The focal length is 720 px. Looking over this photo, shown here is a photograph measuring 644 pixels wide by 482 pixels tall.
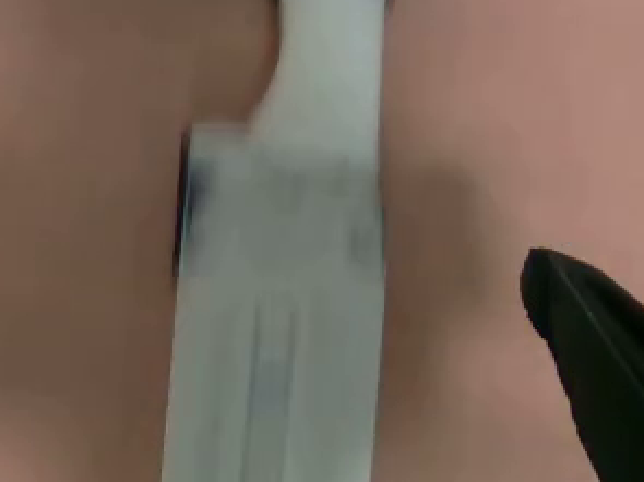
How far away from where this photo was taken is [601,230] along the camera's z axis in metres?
0.17

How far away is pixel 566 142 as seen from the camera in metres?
0.18

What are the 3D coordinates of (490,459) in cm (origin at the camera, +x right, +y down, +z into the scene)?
(3.4, 4.6, 15.3)

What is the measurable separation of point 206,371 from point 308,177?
47mm

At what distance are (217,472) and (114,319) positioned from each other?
0.125ft

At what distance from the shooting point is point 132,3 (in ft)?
0.54

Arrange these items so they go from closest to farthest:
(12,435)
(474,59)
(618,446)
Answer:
1. (618,446)
2. (12,435)
3. (474,59)

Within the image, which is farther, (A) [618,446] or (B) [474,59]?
(B) [474,59]

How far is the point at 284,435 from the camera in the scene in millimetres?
143

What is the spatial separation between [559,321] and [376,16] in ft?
0.27

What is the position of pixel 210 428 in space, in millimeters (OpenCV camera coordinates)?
(-22, 38, 139)

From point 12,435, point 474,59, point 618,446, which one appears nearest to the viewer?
point 618,446

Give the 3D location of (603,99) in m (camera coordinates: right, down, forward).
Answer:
(0.065, -0.033, 0.181)

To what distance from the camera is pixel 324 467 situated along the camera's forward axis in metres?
0.14

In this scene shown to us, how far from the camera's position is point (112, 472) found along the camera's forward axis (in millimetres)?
137

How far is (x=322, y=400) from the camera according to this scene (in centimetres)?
14.6

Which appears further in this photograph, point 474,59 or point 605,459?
point 474,59

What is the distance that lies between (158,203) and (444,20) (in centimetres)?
8.1

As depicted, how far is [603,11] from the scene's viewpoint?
187 mm

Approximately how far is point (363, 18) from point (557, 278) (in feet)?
0.24

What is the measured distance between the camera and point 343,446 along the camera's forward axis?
5.73 inches

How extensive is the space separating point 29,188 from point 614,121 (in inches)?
5.33

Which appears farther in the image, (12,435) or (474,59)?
(474,59)
